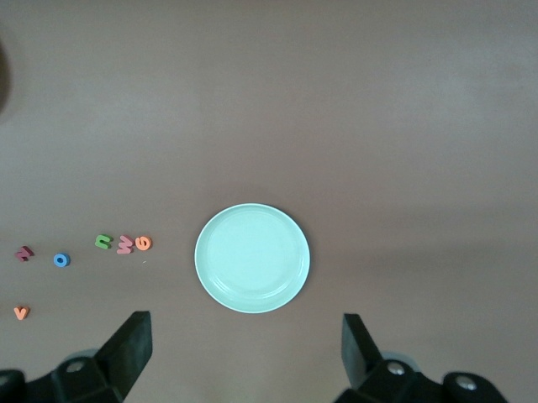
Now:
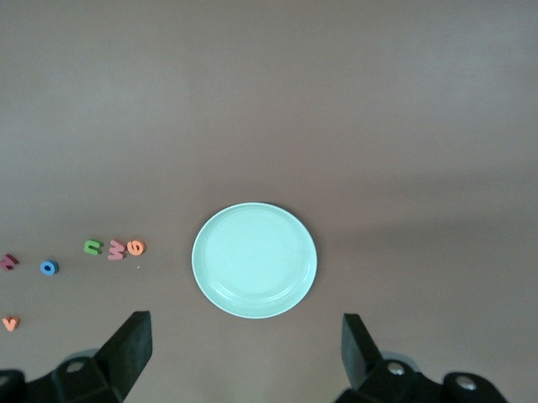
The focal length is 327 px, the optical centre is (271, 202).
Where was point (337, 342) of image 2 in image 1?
[328, 339]
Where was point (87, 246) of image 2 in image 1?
[99, 240]
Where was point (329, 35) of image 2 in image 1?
[324, 57]
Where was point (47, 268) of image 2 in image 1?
[60, 260]
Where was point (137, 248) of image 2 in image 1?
[144, 243]
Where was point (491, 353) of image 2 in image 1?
[473, 354]
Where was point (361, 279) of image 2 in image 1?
[351, 278]
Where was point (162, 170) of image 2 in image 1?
[171, 172]
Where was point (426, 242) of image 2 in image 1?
[411, 245]
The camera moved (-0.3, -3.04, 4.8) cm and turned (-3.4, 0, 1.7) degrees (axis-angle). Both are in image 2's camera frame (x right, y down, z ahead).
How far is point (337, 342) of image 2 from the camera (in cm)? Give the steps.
In image 1: (328, 339)
Lens distortion: small
Without the rotation = (328, 339) rotated by (3.4, 0, -1.7) degrees = (330, 315)
Parallax in y = 315 - 342 = -27 px
Pixels from centre = 315 - 202 = 113 px
Depth = (focal length * move down - pixels from centre * move ahead) / parallax = (327 * (-3.04) - 113 * 4.8) / (-27) = (-994.08 - 542.4) / (-27) = -1536.48 / (-27) = 56.9 cm
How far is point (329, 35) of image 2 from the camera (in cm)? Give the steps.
In image 1: (324, 57)
Lens distortion: small
Without the rotation = (324, 57) rotated by (3.4, 0, -1.7) degrees = (321, 32)
Parallax in x = 321 - 329 = -8 px, too small to triangulate
Depth ≈ 45.8 cm
